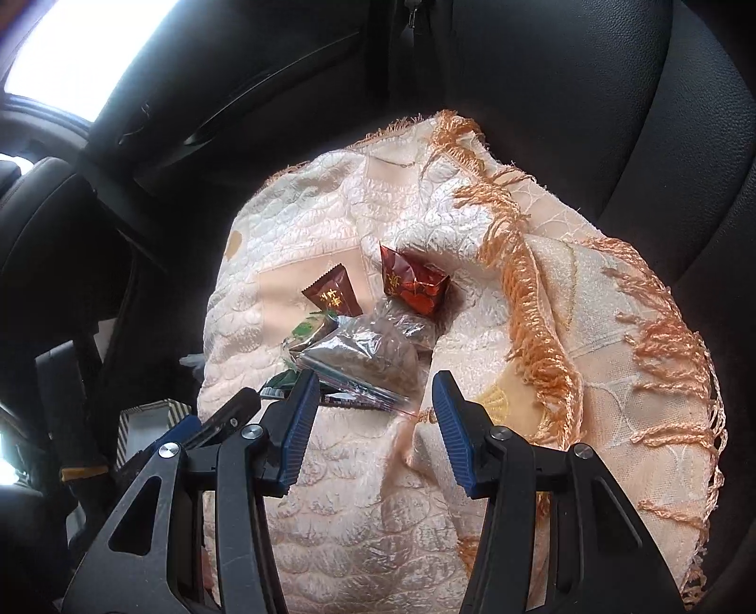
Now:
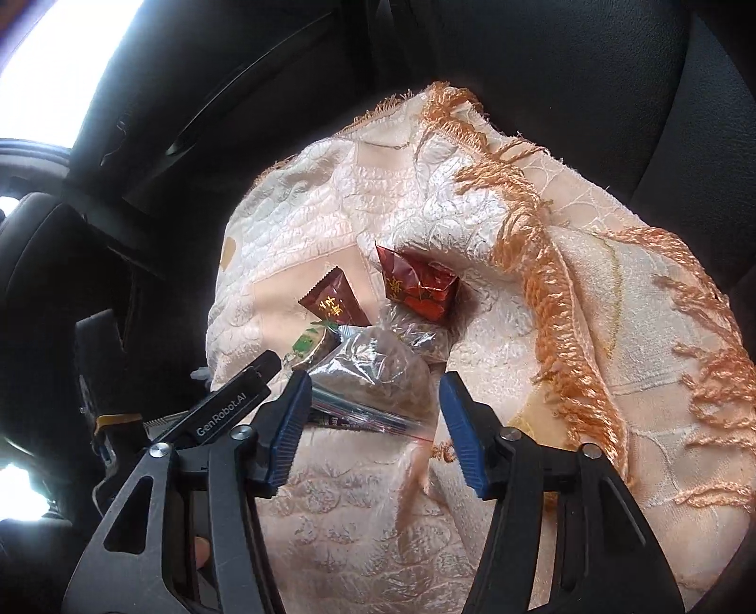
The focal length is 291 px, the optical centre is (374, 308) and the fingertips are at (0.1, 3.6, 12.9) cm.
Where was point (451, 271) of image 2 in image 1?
[442, 272]
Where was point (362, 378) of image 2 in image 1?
[360, 353]
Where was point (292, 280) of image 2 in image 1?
[296, 273]
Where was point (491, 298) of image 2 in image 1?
[475, 295]
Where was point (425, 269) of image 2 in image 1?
[420, 269]
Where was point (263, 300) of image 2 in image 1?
[266, 289]
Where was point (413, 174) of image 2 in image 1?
[416, 190]
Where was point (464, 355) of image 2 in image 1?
[449, 342]
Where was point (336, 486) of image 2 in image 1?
[323, 458]
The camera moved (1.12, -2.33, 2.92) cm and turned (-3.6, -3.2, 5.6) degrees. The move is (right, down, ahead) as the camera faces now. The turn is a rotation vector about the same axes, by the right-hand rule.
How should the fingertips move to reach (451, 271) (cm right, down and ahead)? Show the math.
Match in image 1: (442, 272)
Lens distortion: small
Without the rotation = (442, 272) rotated by (3.6, 3.2, -5.6) degrees = (455, 245)
Shift in y = 245 − 271 = -26 px
Pixels from centre = 245 − 308 = -63 px
Depth = (focal length × move down − pixels from centre × move ahead) / shift = (291 × (-2.33) − (-63) × 2.92) / (-26) = (-678.03 − (-183.96)) / (-26) = -494.07 / (-26) = 19.0 cm
Right of the camera = (x − centre x) × depth / focal length = (451 − 374) × 19.0 / 291 = 5.0 cm
Down from the camera = (y − centre y) × depth / focal length = (271 − 308) × 19.0 / 291 = -2.4 cm
From the fingertips = (right, down, depth) − fingertips = (5.0, -2.4, 19.0) − (0.1, 3.6, 12.9) = (4.9, -6.0, 6.1) cm
Would closing now pinch that exact spot? no
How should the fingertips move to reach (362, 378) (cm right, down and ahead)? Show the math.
Match in image 1: (360, 353)
Lens distortion: small
Without the rotation = (360, 353) rotated by (3.6, 3.2, -5.6) degrees = (380, 335)
Shift in y = 335 − 378 = -43 px
Pixels from centre = 335 − 308 = 27 px
Depth = (focal length × move down − pixels from centre × move ahead) / shift = (291 × (-2.33) − 27 × 2.92) / (-43) = (-678.03 − 78.84) / (-43) = -756.87 / (-43) = 17.6 cm
Right of the camera = (x − centre x) × depth / focal length = (362 − 374) × 17.6 / 291 = -0.7 cm
Down from the camera = (y − centre y) × depth / focal length = (378 − 308) × 17.6 / 291 = 4.2 cm
From the fingertips = (right, down, depth) − fingertips = (-0.7, 4.2, 17.6) − (0.1, 3.6, 12.9) = (-0.8, 0.6, 4.7) cm
Would closing now pinch that exact spot? no
